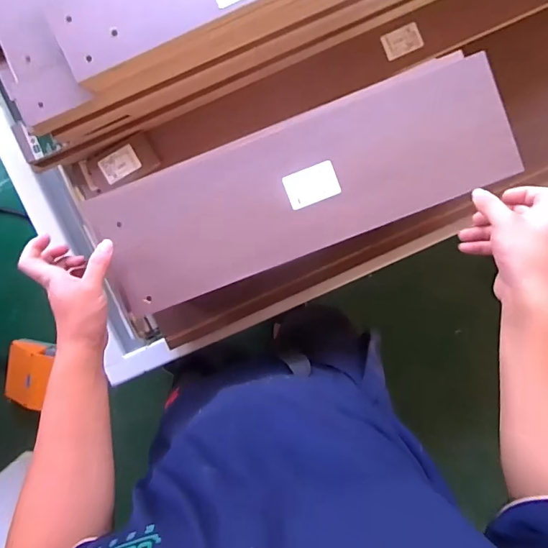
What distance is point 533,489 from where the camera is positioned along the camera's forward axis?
15.23 inches

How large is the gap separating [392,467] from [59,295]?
0.375 meters

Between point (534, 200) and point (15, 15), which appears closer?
point (534, 200)

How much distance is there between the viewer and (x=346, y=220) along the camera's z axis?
0.507m

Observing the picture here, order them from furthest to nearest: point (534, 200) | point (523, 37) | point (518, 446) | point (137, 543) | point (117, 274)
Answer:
point (523, 37) → point (117, 274) → point (534, 200) → point (518, 446) → point (137, 543)

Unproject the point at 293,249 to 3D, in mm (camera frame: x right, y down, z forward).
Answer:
(24, -29, 517)

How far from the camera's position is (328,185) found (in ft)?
1.648

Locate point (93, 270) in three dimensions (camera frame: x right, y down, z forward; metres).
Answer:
(-0.200, -0.004, 0.474)

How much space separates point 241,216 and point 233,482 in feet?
1.000

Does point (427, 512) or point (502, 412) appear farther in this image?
point (502, 412)

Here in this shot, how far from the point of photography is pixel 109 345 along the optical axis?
0.773 m

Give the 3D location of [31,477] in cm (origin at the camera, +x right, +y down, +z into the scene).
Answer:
(-24.0, 20.1, 42.2)

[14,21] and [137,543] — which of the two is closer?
[137,543]

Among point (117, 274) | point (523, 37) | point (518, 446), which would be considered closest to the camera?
point (518, 446)

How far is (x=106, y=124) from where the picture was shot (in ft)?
2.087

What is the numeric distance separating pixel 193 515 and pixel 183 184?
0.360m

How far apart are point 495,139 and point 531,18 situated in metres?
0.344

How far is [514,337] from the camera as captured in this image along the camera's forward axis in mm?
416

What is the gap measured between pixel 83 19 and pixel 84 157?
0.737ft

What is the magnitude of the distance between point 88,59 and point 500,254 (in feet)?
1.649

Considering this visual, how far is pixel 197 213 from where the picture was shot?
0.517m

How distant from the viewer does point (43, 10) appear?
1.680 feet

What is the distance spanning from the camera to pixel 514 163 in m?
0.499
